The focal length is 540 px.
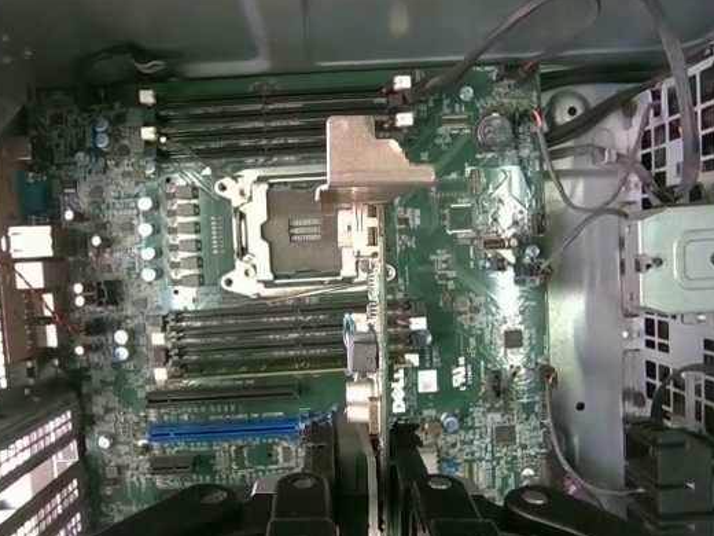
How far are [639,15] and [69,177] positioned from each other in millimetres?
314

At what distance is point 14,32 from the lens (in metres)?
0.238

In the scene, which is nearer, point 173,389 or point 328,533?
point 328,533

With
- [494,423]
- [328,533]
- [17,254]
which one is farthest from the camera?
[494,423]

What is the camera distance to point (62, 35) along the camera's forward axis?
24.8cm

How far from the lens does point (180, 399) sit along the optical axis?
30.9cm

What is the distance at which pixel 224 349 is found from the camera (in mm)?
313

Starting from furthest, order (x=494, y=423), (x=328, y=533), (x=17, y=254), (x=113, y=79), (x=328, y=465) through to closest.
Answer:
(x=494, y=423) > (x=113, y=79) > (x=17, y=254) > (x=328, y=465) > (x=328, y=533)

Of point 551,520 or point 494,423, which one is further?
point 494,423

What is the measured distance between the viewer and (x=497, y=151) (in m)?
0.323

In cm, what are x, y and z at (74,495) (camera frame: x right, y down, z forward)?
(-16.3, 13.1, 29.8)

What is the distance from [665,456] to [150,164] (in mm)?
307

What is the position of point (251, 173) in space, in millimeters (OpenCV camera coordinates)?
(-61, -55, 314)

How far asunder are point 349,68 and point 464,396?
204 millimetres

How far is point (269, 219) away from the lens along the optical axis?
0.314m

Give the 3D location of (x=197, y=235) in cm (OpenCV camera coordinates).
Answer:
(-9.4, -1.9, 31.4)

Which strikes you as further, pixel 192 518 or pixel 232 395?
pixel 232 395

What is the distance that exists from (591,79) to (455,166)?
104mm

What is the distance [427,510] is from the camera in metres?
0.098

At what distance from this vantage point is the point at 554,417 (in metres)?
0.338

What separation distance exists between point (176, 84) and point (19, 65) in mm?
79

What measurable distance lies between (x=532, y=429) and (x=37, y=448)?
27.7cm

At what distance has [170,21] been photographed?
247mm
